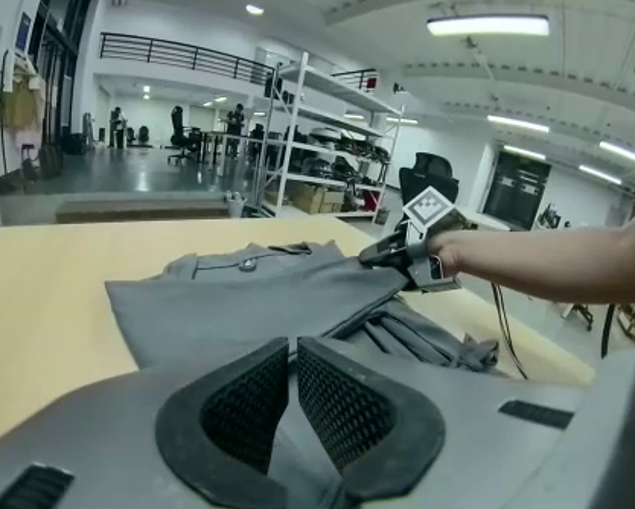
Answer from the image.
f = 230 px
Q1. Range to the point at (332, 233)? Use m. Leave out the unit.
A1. 0.69

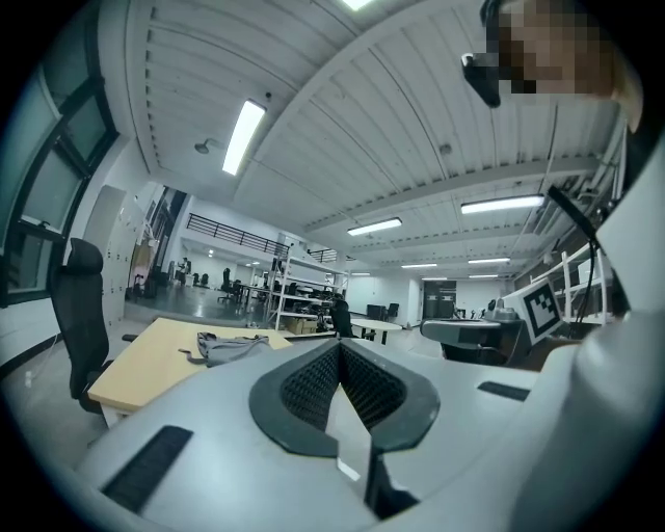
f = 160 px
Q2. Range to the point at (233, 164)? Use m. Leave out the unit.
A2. 1.56

